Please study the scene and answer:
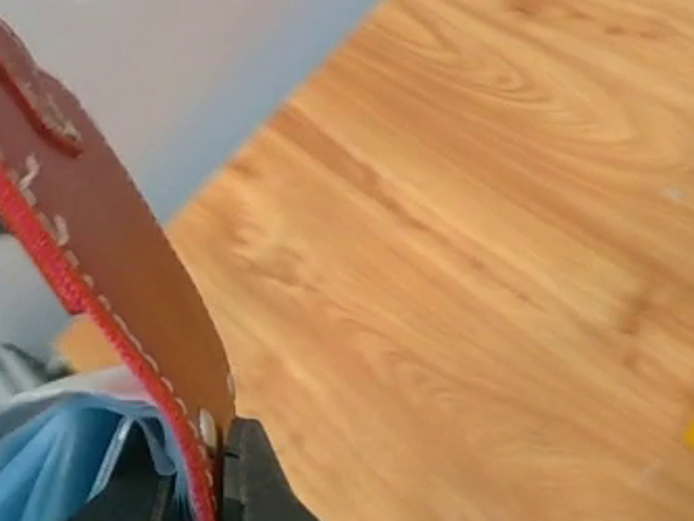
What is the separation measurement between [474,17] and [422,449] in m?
0.330

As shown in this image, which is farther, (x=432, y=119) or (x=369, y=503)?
(x=432, y=119)

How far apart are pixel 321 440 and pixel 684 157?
0.284 metres

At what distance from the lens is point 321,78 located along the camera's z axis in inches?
28.22

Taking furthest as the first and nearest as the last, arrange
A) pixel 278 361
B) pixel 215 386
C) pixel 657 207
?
pixel 278 361 → pixel 657 207 → pixel 215 386

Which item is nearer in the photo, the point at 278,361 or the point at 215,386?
the point at 215,386

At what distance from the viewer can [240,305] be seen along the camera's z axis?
25.26 inches

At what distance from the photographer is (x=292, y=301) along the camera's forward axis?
24.73 inches

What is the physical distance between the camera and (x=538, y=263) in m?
0.580

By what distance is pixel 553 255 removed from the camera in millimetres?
579

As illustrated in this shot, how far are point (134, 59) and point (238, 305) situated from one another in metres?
0.192

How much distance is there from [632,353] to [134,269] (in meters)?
0.462

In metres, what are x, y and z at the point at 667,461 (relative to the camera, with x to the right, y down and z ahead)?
(0.172, 0.110, 0.499)

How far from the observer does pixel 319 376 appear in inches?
23.36

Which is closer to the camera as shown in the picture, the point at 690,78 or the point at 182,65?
the point at 690,78

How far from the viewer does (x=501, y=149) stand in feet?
2.065

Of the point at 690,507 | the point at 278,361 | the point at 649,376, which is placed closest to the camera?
the point at 690,507

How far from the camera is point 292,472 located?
1.863 ft

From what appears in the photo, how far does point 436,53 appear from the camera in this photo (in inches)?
27.08

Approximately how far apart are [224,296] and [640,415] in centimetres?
29.3

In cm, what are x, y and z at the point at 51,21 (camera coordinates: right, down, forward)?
(-19.6, -15.8, 58.7)

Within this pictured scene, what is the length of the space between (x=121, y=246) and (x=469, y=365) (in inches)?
18.20

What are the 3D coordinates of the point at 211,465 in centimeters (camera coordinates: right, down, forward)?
(-1.7, 2.5, 10.8)
